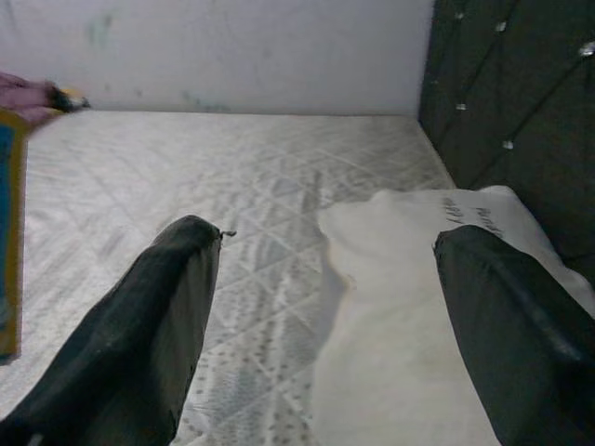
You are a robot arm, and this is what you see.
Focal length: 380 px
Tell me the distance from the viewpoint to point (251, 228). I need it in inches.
Close to 31 in.
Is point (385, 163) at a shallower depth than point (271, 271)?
no
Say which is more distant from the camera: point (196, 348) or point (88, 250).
Point (88, 250), it's more distant.
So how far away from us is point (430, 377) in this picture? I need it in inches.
13 in.
